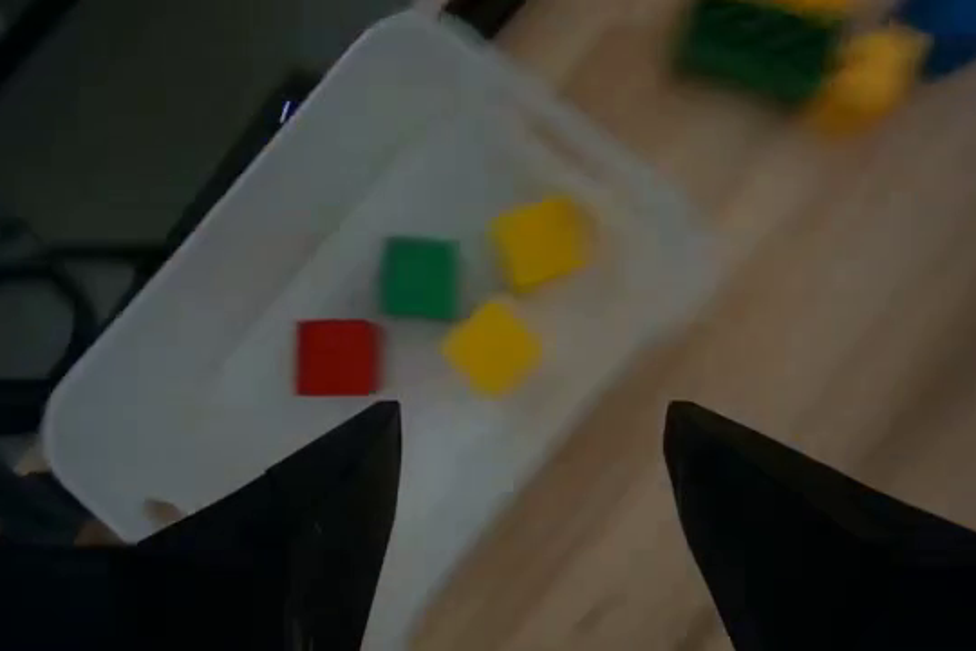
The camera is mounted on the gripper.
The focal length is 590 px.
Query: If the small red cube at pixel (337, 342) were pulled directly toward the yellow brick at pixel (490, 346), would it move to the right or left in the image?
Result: right
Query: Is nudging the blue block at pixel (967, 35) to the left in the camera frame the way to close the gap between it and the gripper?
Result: yes
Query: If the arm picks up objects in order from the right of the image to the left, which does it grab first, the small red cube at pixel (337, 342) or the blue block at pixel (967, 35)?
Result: the blue block
